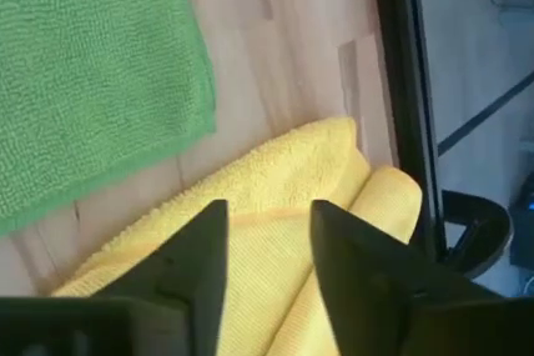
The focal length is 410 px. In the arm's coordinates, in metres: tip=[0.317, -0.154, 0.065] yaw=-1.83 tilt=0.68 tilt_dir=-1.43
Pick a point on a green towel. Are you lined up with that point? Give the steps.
Green towel: pixel (23, 78)
Going straight down, the gripper lands at: (144, 171)
Offset right in the image ≈ -0.045 m
Offset up in the image ≈ 0.038 m
Image right, in the arm's axes = (cos(yaw), sin(yaw)) = (cos(-1.83), sin(-1.83)) = (-0.256, -0.967)
Image up, in the arm's axes = (-sin(yaw), cos(yaw)) = (0.967, -0.256)
Move = offset right * image right + offset up * image up = -0.045 * (-0.256, -0.967) + 0.038 * (0.967, -0.256) = (0.048, 0.034) m
Goal = tip + move = (0.317, -0.154) + (0.048, 0.034) = (0.365, -0.120) m
Distance to move = sqrt(0.048^2 + 0.034^2) = 0.059 m
Lined up (within 0.02 m)? 0.059 >= 0.02, so no
